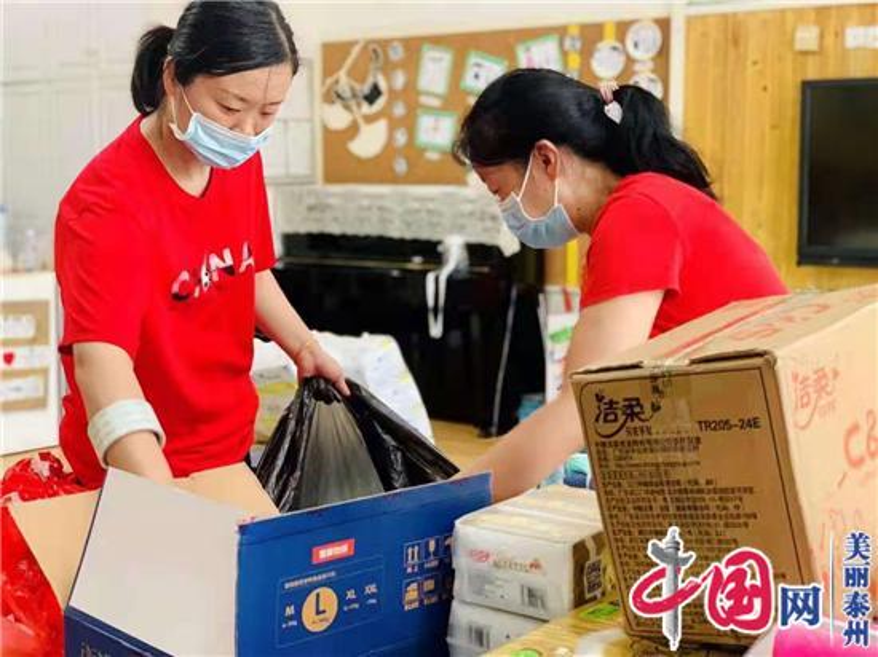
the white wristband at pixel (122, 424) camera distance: 255 cm
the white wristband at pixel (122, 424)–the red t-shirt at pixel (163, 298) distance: 28 cm
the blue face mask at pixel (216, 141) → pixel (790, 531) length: 117 cm
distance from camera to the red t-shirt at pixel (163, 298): 276 cm
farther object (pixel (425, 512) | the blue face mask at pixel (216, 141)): the blue face mask at pixel (216, 141)
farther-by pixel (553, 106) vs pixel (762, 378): 79 cm
